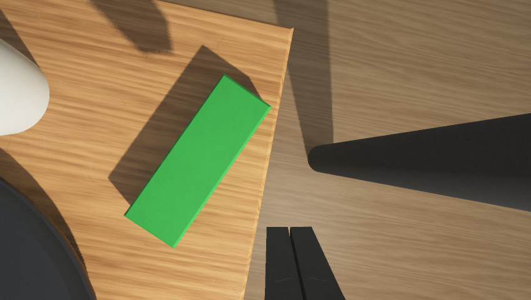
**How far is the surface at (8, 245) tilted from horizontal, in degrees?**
0

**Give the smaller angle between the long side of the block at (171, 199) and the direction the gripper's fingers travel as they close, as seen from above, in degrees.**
56

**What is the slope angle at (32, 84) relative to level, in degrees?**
83

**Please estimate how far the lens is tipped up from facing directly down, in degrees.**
5

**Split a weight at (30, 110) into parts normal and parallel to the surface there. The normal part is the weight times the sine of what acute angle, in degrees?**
8

